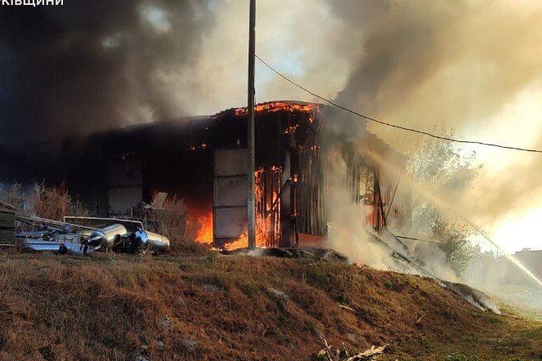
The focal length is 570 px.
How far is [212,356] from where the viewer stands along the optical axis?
904 cm

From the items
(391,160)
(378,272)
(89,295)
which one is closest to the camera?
(89,295)

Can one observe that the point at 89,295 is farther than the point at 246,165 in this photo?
No

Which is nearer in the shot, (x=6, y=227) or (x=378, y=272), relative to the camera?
(x=6, y=227)

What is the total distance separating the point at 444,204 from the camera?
38.1m

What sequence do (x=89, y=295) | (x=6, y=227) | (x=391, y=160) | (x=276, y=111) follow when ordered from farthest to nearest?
(x=391, y=160) → (x=276, y=111) → (x=6, y=227) → (x=89, y=295)

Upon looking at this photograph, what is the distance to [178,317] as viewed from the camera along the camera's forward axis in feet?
32.0

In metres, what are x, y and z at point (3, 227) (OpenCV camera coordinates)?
(-6.11, 1.08, 12.83)

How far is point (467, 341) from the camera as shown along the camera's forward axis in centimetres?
1354

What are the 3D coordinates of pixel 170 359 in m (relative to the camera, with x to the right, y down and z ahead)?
(-1.50, 2.67, 8.43)

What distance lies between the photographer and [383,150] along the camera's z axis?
29256mm

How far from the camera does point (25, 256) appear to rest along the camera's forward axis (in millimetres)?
11595

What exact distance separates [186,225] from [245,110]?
4865 mm

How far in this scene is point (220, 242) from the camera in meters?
21.9

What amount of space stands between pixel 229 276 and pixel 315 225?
1055 cm

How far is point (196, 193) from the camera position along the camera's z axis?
22.8 m

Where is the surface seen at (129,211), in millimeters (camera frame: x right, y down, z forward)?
(-4990, 1110, 19938)

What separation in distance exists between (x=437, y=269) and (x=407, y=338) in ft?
65.2

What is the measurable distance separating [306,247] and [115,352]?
1268 centimetres

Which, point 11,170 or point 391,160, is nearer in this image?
point 11,170

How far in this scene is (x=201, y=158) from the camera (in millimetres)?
22839

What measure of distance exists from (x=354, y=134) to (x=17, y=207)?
13840 millimetres

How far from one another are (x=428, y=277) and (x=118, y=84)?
1527 cm
